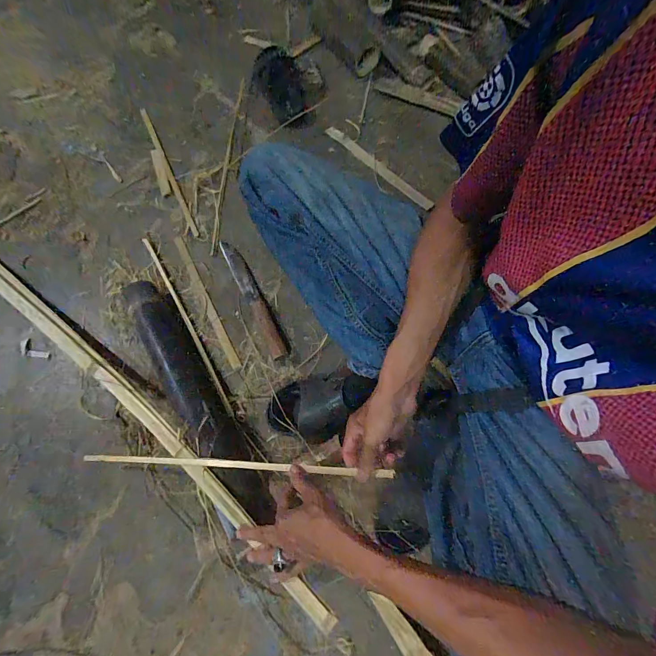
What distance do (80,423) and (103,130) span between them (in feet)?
2.573

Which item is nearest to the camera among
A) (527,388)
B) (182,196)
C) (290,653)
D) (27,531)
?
(527,388)

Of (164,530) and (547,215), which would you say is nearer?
(547,215)

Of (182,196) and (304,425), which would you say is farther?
(182,196)

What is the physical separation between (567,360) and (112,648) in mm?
770

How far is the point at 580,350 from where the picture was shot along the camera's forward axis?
29.2cm

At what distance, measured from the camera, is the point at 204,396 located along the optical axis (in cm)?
61.7

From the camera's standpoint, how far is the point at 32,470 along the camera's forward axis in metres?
0.617

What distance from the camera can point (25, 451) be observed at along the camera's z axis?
2.068ft

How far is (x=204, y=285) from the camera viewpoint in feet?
2.415

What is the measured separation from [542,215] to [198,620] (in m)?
0.734

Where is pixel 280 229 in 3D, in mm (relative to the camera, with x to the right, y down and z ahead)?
(-72, -149, 508)

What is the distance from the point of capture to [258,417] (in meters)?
0.640

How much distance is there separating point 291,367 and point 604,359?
1.668 feet

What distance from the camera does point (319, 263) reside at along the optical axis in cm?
52.3

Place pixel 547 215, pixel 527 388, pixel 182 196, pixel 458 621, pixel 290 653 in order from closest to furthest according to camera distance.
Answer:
pixel 547 215 < pixel 458 621 < pixel 527 388 < pixel 290 653 < pixel 182 196

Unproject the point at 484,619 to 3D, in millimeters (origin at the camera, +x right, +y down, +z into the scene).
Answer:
(125, 232, 269)

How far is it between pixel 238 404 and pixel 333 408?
187mm

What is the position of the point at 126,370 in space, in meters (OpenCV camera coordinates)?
(-0.401, 0.085, 0.668)

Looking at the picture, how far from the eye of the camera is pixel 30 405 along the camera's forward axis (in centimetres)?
65.4

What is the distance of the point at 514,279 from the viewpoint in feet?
0.959

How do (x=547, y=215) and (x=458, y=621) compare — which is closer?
(x=547, y=215)

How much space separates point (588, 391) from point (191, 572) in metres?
0.641
